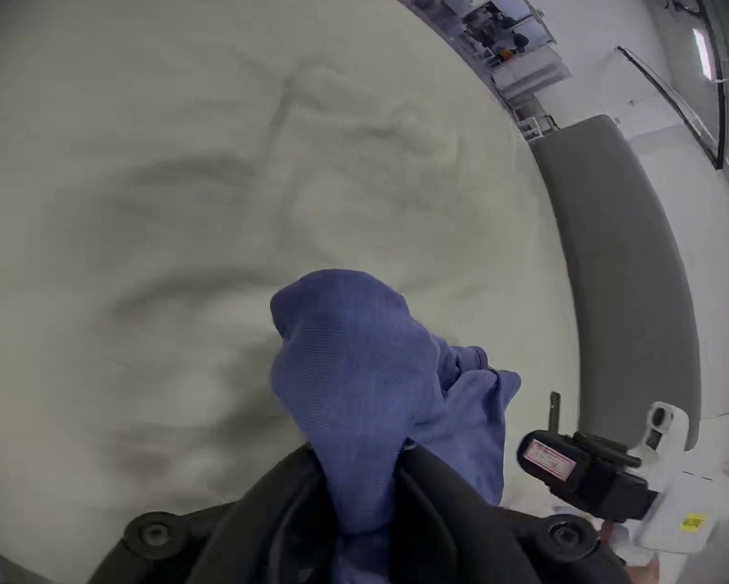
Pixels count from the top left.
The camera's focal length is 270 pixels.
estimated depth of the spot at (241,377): 14 cm
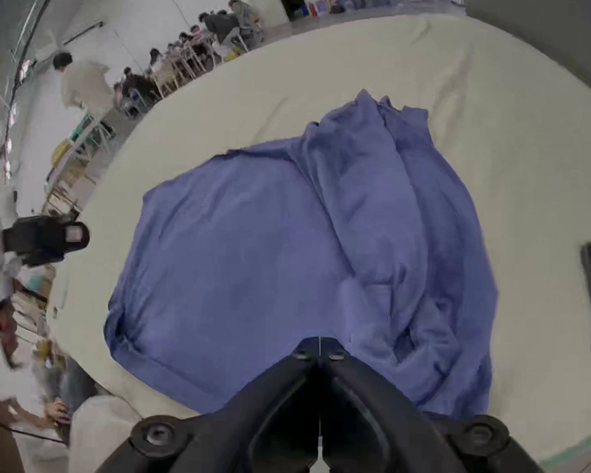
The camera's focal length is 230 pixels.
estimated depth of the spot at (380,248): 20 cm
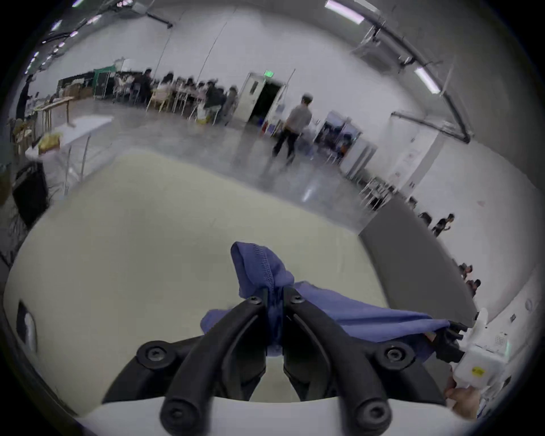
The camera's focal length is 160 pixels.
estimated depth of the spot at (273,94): 503 cm
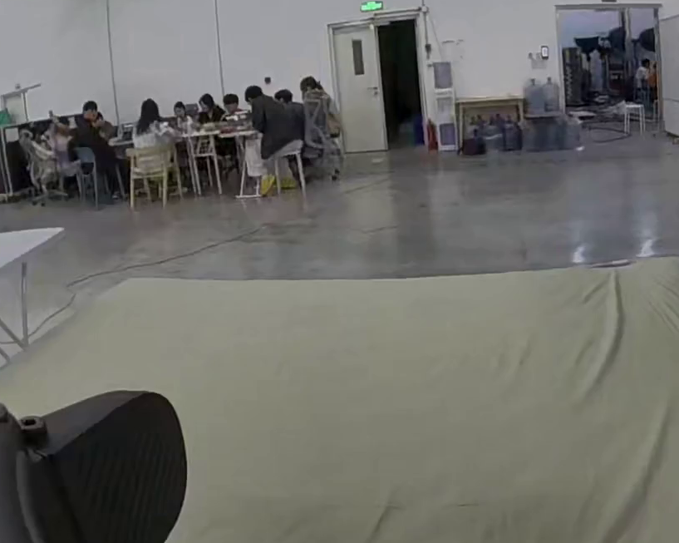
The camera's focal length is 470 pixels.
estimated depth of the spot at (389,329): 118 cm
